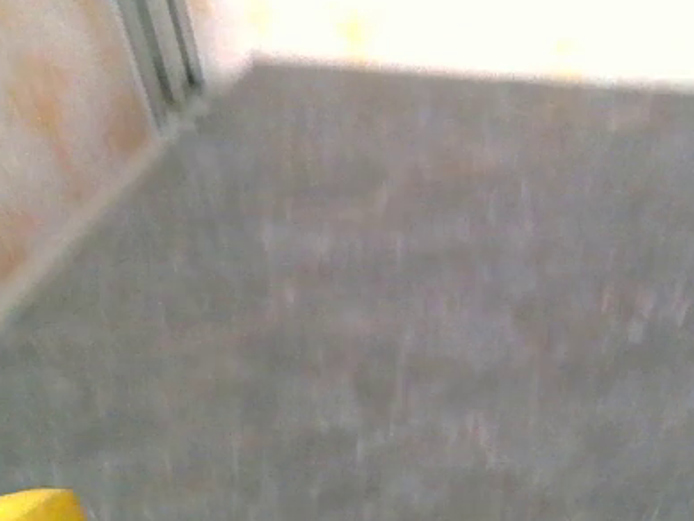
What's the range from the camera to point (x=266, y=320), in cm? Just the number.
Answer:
31.3
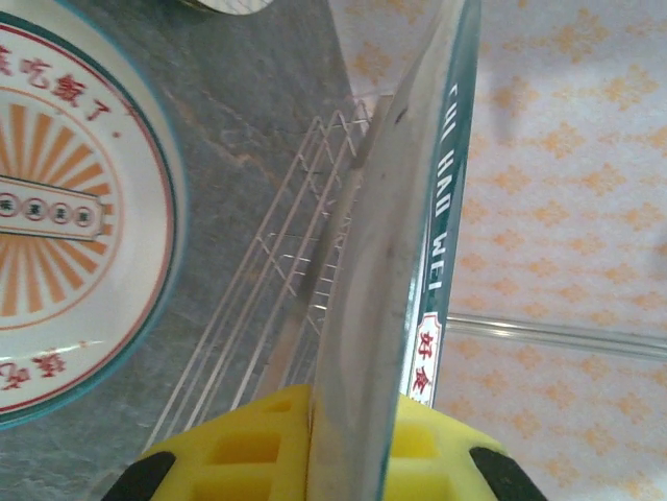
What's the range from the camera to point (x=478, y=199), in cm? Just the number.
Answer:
68.8
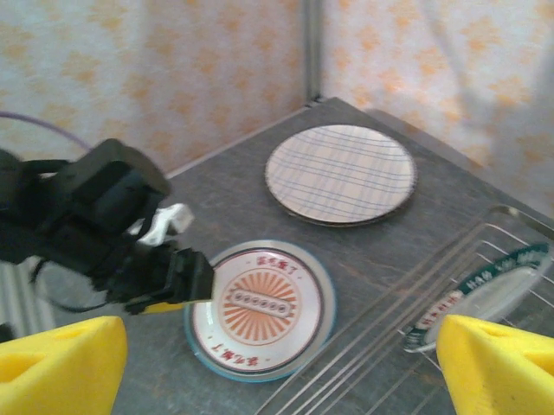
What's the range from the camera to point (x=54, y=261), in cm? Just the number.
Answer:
27.2
